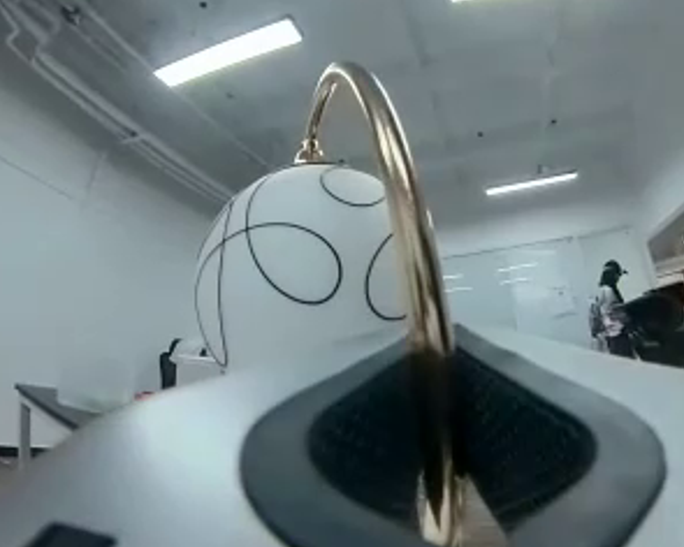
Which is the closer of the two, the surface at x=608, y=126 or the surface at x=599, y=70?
surface at x=599, y=70
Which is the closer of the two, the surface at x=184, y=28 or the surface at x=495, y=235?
surface at x=184, y=28
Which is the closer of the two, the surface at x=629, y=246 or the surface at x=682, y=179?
surface at x=682, y=179
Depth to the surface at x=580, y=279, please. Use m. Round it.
4.4
